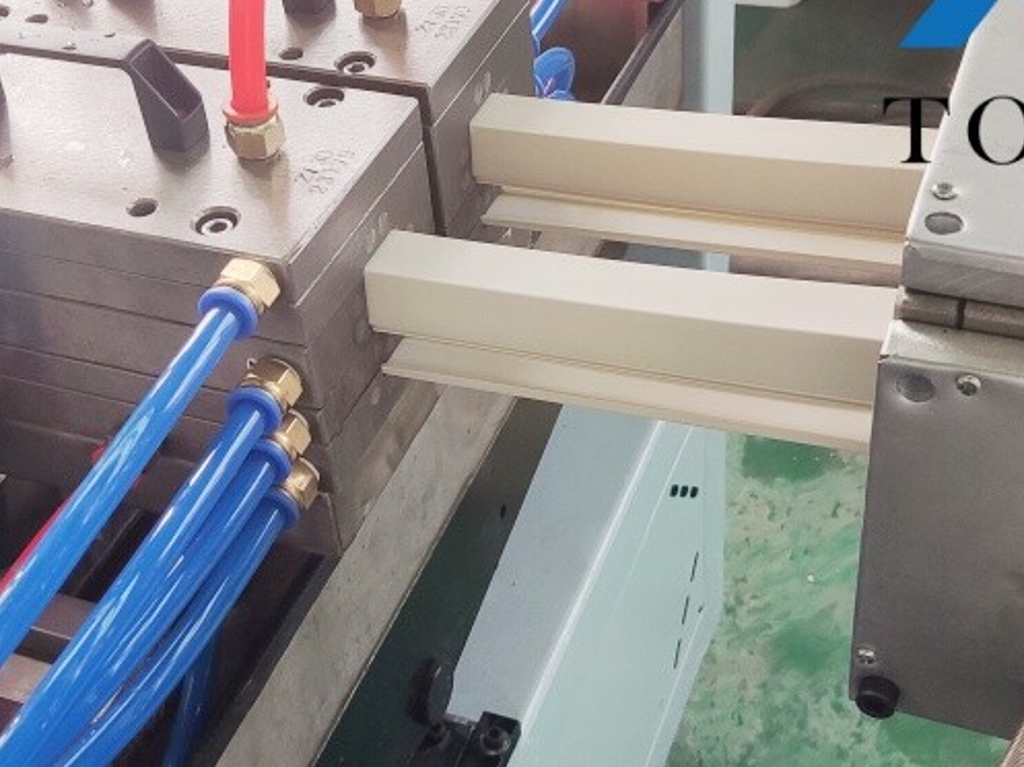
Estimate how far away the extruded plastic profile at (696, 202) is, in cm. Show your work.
Opposite edges: (472, 166), (914, 205)
Real size ~ 18.6 cm
Size in pixels = sqrt((914 - 472)**2 + (205 - 166)**2) = 444 px
Focal length ~ 1490 px
Distance = focal length * real size / size in pixels = 1490 * 18.6 / 444 = 62.4 cm
